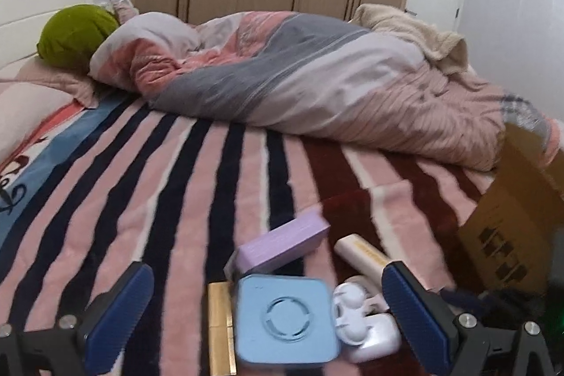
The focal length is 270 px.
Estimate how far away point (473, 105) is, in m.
0.562
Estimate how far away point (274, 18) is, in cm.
63.4
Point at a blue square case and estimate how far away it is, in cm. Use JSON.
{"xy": [286, 320], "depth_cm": 19.5}
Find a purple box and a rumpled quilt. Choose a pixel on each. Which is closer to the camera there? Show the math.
Purple box: at (282, 243), depth ≈ 23.9 cm
Rumpled quilt: at (305, 70), depth ≈ 46.5 cm
Compare the depths: 23.9 < 46.5
Closer: purple box
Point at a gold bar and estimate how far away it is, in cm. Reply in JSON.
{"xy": [220, 329], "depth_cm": 19.6}
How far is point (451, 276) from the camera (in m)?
0.258
